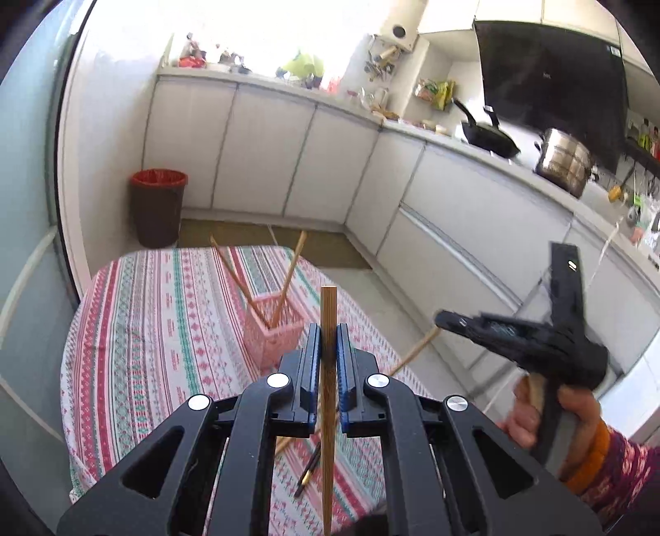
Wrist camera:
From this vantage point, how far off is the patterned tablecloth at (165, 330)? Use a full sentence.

From where the picture was taken, the patterned tablecloth at (165, 330) is about 37.1 centimetres away.

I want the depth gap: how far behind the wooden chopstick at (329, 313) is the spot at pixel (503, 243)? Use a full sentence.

Relative to the wooden chopstick at (329, 313), the spot at pixel (503, 243) is further back by 57.6 centimetres.

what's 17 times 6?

102

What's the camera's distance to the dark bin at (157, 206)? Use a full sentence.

The z-distance from the camera to the dark bin at (157, 206) is 80.9 centimetres.

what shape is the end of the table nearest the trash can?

It has a rounded, curved edge.

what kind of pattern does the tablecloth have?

It has stripes with geometric motifs in pink, red, green and white.

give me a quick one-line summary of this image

A black gripper holds a wooden stick upright near a cloth-covered table with a pink holder on it, in a kitchen with white cabinets, while a hand holds another black gripper device at the right.

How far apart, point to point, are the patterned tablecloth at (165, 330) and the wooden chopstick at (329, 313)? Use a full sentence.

Going straight from the patterned tablecloth at (165, 330) to the wooden chopstick at (329, 313) covers 39.4 centimetres.

